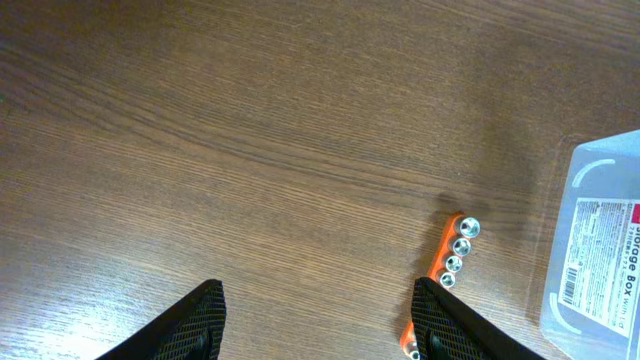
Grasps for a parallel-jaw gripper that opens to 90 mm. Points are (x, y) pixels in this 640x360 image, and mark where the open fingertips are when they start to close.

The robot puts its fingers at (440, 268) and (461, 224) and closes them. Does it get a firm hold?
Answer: No

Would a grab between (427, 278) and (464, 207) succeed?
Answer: Yes

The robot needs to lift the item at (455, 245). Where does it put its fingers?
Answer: [[428, 235], [472, 257]]

